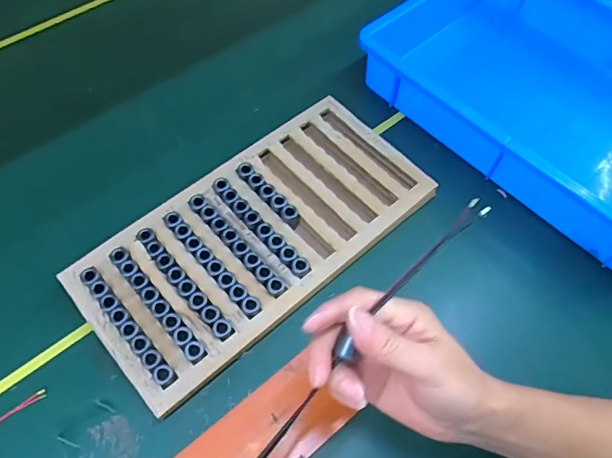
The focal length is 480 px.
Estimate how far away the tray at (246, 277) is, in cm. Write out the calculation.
Edges: (109, 354), (392, 145)
Physical span ≈ 36.6 cm
Span in the image = √((392 - 109)² + (354 - 145)²) = 352 px
Depth = focal length · physical span / span in the image = 480 · 36.6 / 352 = 49.9 cm
